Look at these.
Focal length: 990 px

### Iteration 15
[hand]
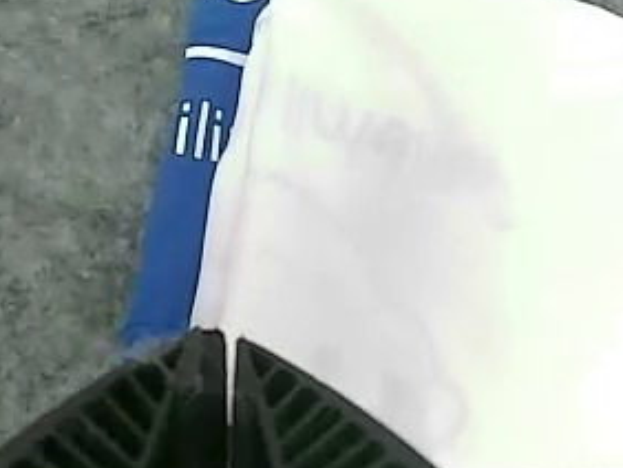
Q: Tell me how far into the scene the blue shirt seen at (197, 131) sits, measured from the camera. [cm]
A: 31.9

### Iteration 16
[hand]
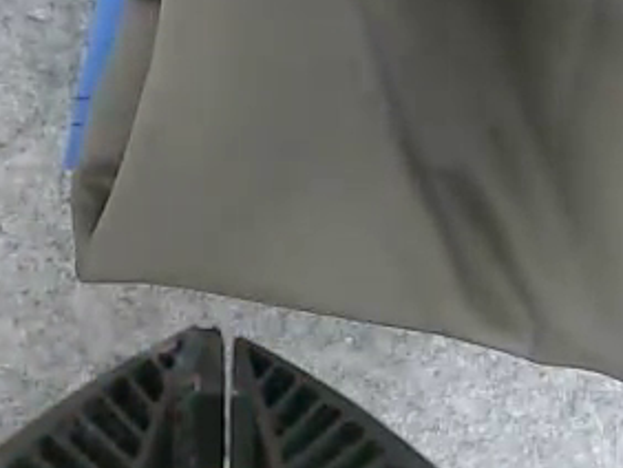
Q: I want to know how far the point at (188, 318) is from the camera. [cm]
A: 27.2

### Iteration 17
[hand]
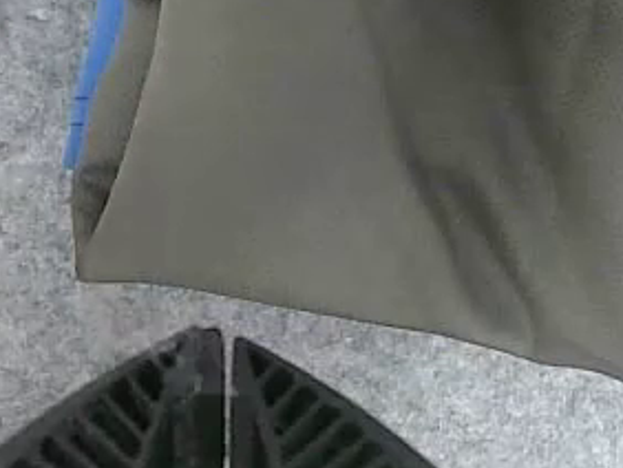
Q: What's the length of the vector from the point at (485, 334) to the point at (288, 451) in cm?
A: 13.0
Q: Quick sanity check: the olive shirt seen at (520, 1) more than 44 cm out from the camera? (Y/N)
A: N
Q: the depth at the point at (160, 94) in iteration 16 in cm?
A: 19.7

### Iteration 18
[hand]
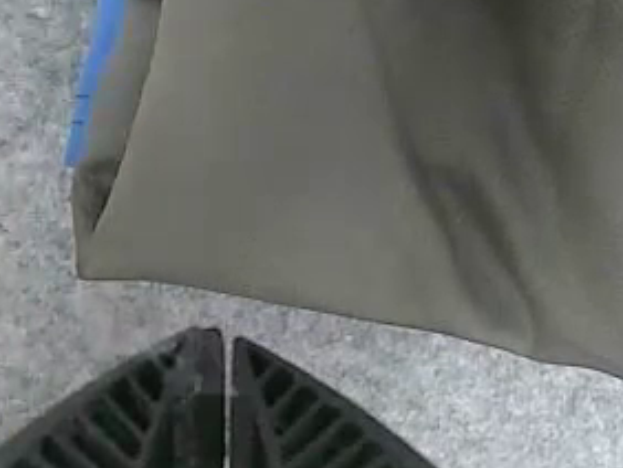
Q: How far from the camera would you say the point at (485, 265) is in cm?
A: 23.0

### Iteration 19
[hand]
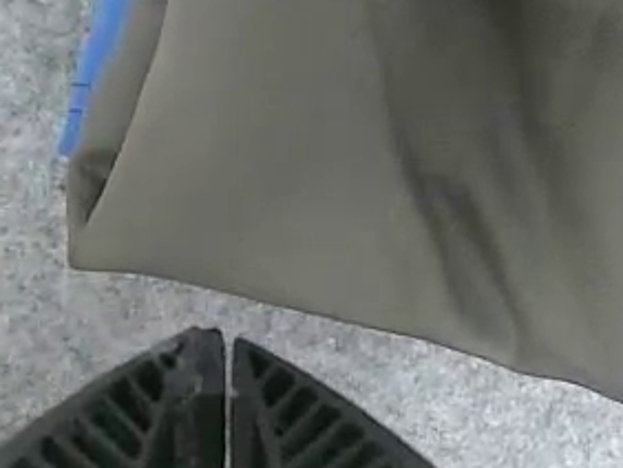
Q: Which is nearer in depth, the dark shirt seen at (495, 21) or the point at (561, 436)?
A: dark shirt seen at (495, 21)
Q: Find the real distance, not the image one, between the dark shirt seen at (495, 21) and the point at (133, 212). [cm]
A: 8.7
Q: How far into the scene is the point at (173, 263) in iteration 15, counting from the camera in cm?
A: 30.4
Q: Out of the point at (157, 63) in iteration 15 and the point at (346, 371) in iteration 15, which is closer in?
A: point at (346, 371) in iteration 15
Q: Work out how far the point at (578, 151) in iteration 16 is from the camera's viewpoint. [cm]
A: 20.9
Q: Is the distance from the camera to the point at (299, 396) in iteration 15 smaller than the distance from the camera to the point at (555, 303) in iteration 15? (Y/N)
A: Y
